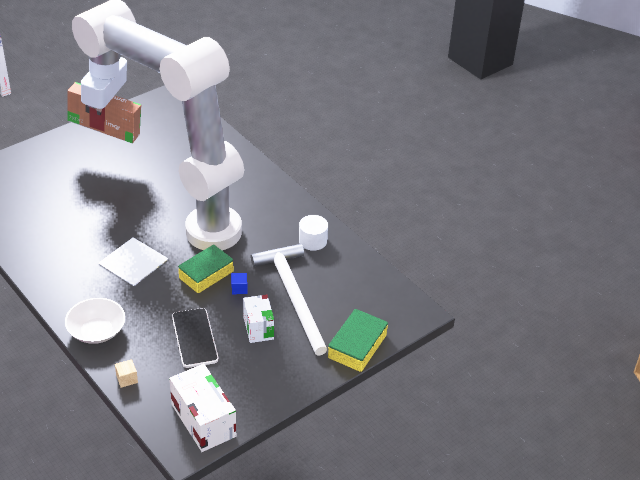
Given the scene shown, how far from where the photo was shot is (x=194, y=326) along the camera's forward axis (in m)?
2.228

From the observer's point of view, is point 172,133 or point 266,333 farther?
point 172,133

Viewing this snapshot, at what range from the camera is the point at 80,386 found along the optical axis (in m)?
3.258

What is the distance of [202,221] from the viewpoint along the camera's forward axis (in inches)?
93.62

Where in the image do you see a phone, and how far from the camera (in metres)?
(194, 338), 2.205 metres

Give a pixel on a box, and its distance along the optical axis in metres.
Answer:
(203, 407), 1.993 metres

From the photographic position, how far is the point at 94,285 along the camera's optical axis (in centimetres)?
231.2

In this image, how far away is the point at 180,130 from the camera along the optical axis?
2701 millimetres

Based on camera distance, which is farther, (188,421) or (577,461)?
(577,461)

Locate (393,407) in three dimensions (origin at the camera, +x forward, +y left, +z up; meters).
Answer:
(3.243, -0.211, -0.482)

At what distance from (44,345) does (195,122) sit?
1401 mm

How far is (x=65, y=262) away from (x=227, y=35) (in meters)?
2.446

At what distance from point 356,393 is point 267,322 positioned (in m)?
1.149

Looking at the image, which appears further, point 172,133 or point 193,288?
point 172,133

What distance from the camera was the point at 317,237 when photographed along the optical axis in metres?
2.388

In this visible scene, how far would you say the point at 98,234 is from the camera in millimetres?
2424

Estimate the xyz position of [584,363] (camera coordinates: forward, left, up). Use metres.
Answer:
(3.393, -0.796, -0.372)

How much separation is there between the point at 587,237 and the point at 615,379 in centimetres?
62.2

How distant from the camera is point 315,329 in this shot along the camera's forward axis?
221.1 cm
